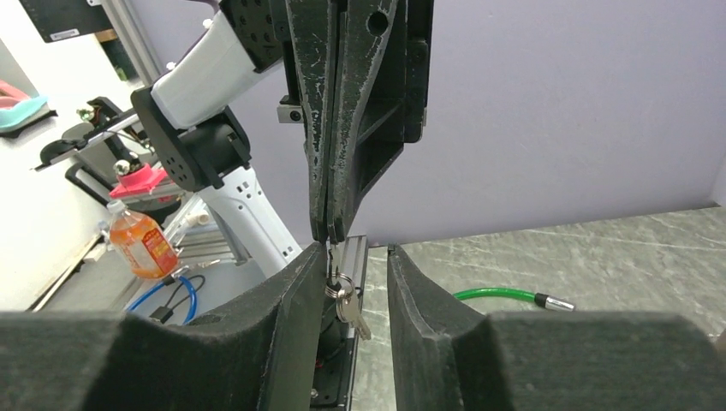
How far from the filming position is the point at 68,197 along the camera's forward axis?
103.18 inches

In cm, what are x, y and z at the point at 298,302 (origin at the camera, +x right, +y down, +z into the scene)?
(-1.8, 2.4, 9.1)

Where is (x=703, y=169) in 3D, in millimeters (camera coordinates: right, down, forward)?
(651, -66, 716)

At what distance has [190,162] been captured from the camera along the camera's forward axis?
41.2 centimetres

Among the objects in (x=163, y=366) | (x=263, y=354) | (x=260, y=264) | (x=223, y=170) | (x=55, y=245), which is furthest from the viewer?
(x=55, y=245)

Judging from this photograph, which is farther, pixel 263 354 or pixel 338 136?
pixel 338 136

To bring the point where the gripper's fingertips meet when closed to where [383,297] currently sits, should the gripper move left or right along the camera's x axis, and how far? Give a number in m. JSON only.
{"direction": "right", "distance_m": 0.031}

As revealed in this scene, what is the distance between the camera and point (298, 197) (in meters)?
0.804

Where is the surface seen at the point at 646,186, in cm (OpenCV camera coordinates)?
(55.8, -3.5, 74.0)

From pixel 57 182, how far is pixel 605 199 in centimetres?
320.5

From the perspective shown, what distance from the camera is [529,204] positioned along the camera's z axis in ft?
2.552

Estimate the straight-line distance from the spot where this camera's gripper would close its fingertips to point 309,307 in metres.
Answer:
0.048

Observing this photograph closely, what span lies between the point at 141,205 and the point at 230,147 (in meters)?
1.126

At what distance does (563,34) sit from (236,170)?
553mm

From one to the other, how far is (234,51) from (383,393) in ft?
1.572

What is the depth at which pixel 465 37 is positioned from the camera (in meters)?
0.611

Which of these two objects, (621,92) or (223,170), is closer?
(223,170)

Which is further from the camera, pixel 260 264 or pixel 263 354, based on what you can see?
pixel 260 264

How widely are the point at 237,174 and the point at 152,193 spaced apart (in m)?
1.019

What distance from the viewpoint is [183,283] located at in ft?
2.723

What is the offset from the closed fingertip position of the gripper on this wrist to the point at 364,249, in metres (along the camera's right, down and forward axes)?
(-0.006, 0.082, 0.667)

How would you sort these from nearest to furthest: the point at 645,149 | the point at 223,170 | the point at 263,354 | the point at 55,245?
the point at 263,354 → the point at 223,170 → the point at 645,149 → the point at 55,245

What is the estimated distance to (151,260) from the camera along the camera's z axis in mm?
838

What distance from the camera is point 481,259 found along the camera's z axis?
0.722 meters

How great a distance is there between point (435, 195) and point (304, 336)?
0.703 meters

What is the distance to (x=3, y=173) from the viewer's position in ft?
7.227

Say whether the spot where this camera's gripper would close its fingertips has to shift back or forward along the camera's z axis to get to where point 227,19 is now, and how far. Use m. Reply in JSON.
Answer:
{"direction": "forward", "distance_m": 0.134}
